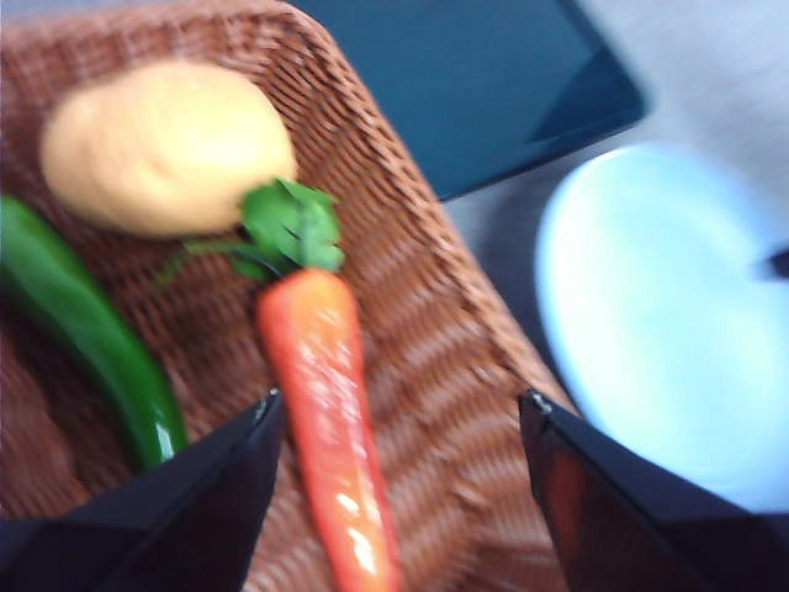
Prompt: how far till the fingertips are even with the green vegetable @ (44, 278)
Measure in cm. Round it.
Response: 7cm

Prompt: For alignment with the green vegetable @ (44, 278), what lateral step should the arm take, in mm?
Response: Left: 127mm

